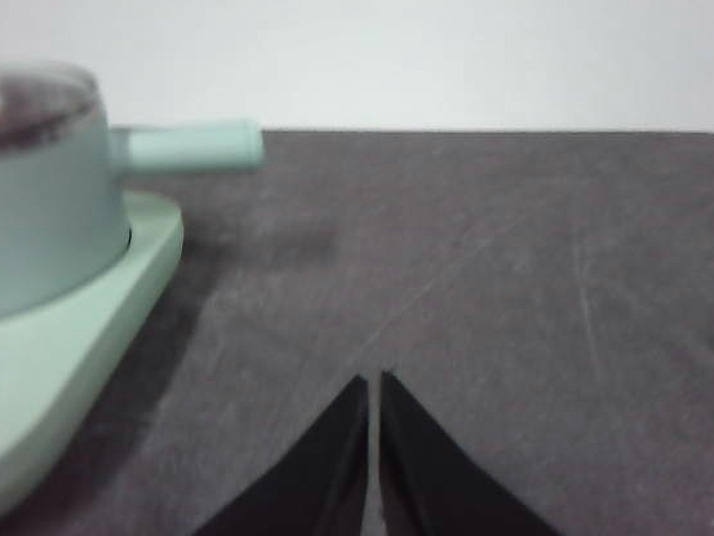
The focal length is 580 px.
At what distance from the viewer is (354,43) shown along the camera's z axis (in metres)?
0.674

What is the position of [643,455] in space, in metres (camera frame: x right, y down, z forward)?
(0.141, 0.092, 0.288)

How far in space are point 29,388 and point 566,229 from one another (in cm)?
40.8

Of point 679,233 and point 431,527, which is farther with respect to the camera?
point 679,233

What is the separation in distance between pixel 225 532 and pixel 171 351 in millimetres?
299

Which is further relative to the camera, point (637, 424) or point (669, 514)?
point (637, 424)

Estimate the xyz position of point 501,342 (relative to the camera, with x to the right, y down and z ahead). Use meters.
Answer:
(0.090, 0.047, 0.362)

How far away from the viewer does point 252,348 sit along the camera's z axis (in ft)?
1.173

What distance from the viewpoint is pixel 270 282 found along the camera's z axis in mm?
420

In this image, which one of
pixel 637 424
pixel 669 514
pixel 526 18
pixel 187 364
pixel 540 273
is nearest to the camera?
pixel 669 514

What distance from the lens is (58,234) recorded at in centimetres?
29.1

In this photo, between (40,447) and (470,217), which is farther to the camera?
(470,217)

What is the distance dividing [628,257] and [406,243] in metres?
0.174

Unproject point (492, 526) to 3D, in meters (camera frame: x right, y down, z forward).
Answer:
(0.016, 0.031, 0.071)

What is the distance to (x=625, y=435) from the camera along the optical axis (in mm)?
298

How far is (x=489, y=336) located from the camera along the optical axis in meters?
0.367

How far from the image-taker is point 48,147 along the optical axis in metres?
0.273

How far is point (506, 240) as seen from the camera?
0.475 m

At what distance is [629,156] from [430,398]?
46.1 cm

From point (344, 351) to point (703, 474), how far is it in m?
0.195

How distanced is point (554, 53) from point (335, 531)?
2.272ft

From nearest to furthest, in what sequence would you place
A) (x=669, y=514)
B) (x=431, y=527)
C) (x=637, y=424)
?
(x=431, y=527) → (x=669, y=514) → (x=637, y=424)

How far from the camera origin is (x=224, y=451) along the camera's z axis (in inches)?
11.42
